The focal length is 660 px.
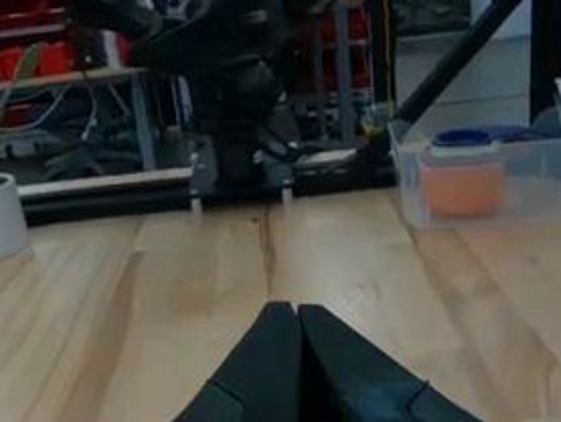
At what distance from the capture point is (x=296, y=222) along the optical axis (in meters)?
0.707

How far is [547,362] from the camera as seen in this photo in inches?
16.80

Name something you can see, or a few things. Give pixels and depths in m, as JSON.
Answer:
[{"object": "orange cup", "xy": [462, 181], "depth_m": 0.646}, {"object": "basket", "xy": [547, 161], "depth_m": 0.658}]

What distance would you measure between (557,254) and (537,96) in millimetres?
259

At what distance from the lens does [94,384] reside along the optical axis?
1.467 feet

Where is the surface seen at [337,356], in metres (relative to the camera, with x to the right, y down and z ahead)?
(0.007, 0.019, 0.085)

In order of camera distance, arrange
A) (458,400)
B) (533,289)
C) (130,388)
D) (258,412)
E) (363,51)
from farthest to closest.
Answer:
(363,51)
(533,289)
(130,388)
(458,400)
(258,412)

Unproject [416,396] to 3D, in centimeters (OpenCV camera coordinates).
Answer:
(1.5, 2.1, 7.3)

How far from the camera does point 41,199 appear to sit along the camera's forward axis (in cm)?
81.7

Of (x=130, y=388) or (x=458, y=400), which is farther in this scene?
(x=130, y=388)

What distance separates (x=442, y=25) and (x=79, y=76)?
10.465ft

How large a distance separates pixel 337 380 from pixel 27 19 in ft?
12.978

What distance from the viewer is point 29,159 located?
3787mm

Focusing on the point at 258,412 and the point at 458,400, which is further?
the point at 458,400

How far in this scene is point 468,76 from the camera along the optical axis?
841 millimetres

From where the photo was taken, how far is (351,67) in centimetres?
381.3

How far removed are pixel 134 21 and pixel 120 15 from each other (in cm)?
2.2

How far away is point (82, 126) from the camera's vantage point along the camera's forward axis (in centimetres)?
354.9
